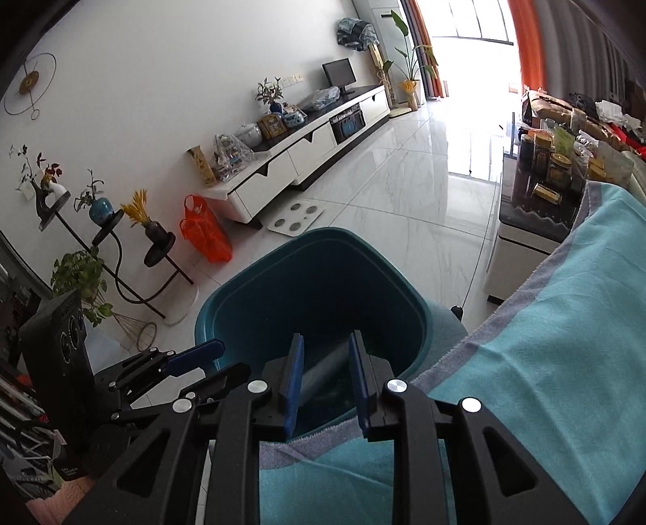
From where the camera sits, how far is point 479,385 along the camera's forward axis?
0.094 m

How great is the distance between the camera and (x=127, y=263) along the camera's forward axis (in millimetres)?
1108

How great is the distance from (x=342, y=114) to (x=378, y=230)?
1.167 m

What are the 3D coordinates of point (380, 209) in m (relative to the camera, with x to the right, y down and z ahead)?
(0.300, -0.386, 1.297)

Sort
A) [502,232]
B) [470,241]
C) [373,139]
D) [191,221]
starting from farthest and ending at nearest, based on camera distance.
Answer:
[373,139] → [191,221] → [470,241] → [502,232]

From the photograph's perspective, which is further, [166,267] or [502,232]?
[166,267]

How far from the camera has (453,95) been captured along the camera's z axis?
7.806ft

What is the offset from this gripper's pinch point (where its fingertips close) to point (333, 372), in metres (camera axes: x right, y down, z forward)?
(0.010, 0.088, 0.190)

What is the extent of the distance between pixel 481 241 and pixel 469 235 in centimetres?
6.3

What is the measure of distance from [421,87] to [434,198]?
7.396 feet

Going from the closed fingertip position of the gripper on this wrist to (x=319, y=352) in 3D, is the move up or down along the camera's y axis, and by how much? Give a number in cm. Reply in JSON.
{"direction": "down", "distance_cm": 6.7}

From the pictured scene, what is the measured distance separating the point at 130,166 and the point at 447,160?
81.51 inches

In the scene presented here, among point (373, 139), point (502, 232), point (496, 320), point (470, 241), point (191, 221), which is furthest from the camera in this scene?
point (373, 139)

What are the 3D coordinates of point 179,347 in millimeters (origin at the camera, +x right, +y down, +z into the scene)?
(-767, 356, 1114)

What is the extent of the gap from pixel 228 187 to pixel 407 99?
242.8cm

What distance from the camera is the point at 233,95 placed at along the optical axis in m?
1.277

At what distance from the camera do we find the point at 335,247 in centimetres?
27.5

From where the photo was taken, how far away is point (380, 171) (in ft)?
5.098

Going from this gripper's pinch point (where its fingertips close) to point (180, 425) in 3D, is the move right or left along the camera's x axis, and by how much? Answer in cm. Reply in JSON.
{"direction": "left", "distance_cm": 4.5}

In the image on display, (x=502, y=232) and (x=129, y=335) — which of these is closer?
(x=502, y=232)

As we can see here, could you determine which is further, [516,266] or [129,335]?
[129,335]

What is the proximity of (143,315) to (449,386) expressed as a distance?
1709 millimetres

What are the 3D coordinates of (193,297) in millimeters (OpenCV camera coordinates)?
(-778, 100, 1320)

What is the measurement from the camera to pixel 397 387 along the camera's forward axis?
75mm

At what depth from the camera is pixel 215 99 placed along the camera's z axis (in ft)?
3.952

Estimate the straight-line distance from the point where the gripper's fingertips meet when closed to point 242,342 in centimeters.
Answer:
17.8

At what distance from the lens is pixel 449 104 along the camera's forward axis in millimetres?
2222
